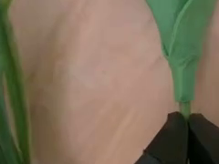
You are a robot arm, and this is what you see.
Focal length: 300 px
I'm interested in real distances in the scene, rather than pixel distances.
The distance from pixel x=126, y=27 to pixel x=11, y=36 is 46 millimetres.
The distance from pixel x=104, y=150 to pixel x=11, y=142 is 37 millimetres.
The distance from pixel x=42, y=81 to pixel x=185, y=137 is 75 millimetres.
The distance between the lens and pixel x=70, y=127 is 130 millimetres.
